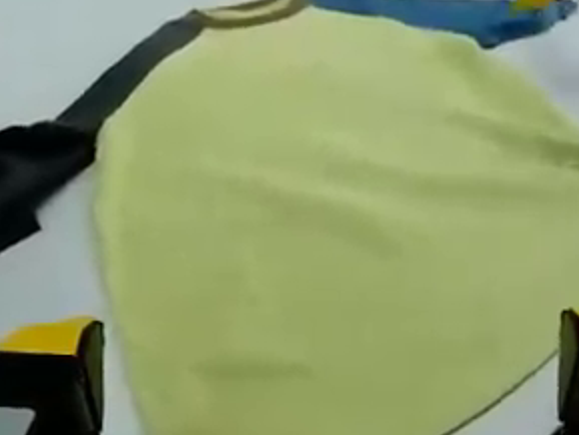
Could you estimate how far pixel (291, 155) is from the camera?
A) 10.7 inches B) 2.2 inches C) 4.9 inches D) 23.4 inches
A
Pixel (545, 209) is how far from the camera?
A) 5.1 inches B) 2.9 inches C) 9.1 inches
C
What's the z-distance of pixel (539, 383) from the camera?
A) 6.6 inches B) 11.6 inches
A
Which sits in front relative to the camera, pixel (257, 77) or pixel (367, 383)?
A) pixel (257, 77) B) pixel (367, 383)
B
